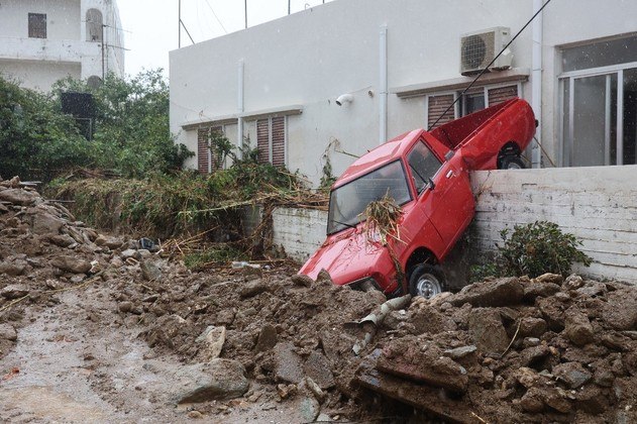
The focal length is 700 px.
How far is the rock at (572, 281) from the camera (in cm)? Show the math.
Edges: (563, 283), (584, 282)
Actual span ≈ 16.9 cm
Apparent span = √((584 − 563)² + (283 − 282)²) = 21 px
Distance from the camera = focal length × actual span ÷ apparent span = 700 × 16.9 ÷ 21 = 563.3 cm
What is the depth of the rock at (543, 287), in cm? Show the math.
Edges: (524, 292), (562, 280)
Actual span ≈ 31.4 cm
Apparent span = √((562 − 524)² + (292 − 280)²) = 40 px
Distance from the camera = focal length × actual span ÷ apparent span = 700 × 31.4 ÷ 40 = 549.5 cm
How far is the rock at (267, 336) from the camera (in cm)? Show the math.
Edges: (266, 324), (266, 350)
Actual span ≈ 23.9 cm
Apparent span = 350 − 324 = 26 px
Distance from the camera = focal length × actual span ÷ apparent span = 700 × 23.9 ÷ 26 = 643.5 cm
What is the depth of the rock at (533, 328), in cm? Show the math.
Edges: (519, 326), (547, 326)
Actual span ≈ 20.1 cm
Apparent span = 547 − 519 = 28 px
Distance from the camera = focal length × actual span ÷ apparent span = 700 × 20.1 ÷ 28 = 502.5 cm
